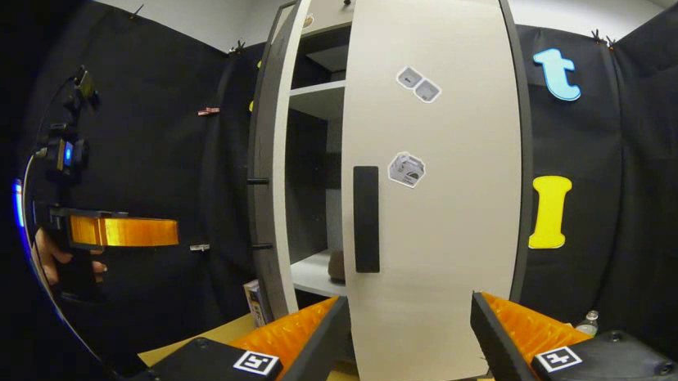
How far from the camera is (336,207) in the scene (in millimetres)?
793

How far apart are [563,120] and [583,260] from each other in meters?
0.66

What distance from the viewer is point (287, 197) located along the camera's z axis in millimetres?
649

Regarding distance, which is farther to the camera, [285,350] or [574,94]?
[574,94]

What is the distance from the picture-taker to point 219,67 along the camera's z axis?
123.2cm

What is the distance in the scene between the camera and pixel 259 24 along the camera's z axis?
129.3 cm

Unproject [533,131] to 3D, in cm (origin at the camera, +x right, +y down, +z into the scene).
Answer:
(71.0, -25.5, 75.3)

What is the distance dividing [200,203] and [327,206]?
810mm

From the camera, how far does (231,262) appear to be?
1255mm

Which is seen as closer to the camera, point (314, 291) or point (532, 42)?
point (314, 291)

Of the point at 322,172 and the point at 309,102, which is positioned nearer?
the point at 309,102

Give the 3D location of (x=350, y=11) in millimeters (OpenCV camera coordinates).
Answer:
(-5, -436, 443)

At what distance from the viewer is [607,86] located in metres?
0.54

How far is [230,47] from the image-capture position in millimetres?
1296

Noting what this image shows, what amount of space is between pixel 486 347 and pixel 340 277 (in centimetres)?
44.7

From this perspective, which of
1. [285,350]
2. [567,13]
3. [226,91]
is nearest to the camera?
[285,350]

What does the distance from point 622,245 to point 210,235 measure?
74.16 inches

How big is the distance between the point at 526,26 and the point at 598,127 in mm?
606

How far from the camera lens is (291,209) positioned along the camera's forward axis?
0.66 metres

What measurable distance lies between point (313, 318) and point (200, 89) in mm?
1439

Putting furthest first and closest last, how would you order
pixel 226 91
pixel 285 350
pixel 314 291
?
pixel 226 91 → pixel 314 291 → pixel 285 350

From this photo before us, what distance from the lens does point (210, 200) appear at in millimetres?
1254

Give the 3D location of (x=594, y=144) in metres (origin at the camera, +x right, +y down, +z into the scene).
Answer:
(0.947, -0.200, 0.619)
